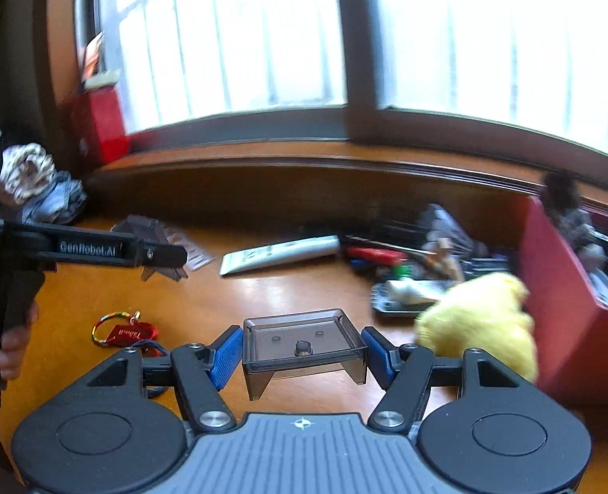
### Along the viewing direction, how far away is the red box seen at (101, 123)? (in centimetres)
52.8 centimeters.

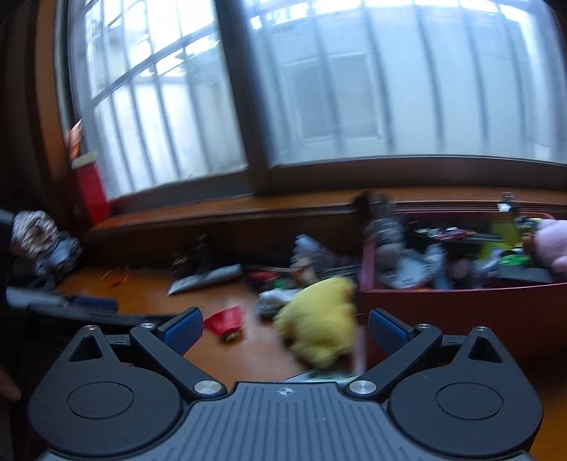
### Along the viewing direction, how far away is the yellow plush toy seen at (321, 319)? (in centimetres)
24.5 centimeters.

